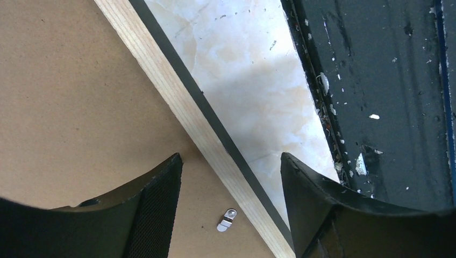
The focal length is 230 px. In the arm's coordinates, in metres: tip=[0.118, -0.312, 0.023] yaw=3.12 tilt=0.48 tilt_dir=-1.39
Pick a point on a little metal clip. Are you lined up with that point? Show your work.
Little metal clip: pixel (225, 223)
Where the gripper would land: (233, 150)
Error right in the picture ≈ -0.006 m
Error up in the picture ≈ -0.064 m
Picture right, in the arm's axes = (cos(yaw), sin(yaw)) = (cos(3.12), sin(3.12)) = (-1.000, 0.022)
Picture up, in the arm's axes = (-sin(yaw), cos(yaw)) = (-0.022, -1.000)
Move = error right × picture right + error up × picture up = -0.006 × (-1.000, 0.022) + (-0.064) × (-0.022, -1.000) = (0.007, 0.064) m
Goal = tip + move = (0.118, -0.312) + (0.007, 0.064) = (0.125, -0.248) m
Length of the move = √(0.007² + 0.064²) = 0.064 m
Lined up (within 0.02 m)? 0.064 ≥ 0.02, so no
